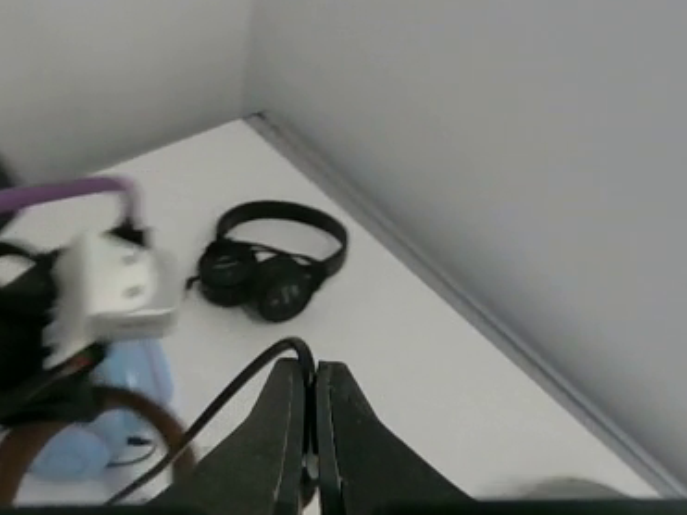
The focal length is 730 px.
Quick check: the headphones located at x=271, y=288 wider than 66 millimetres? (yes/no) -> Yes.
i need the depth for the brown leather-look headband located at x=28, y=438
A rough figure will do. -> Approx. 46 centimetres.
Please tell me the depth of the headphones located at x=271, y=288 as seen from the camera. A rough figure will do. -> Approx. 73 centimetres.
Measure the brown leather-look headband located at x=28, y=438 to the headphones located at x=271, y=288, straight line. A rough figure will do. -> Approx. 31 centimetres.
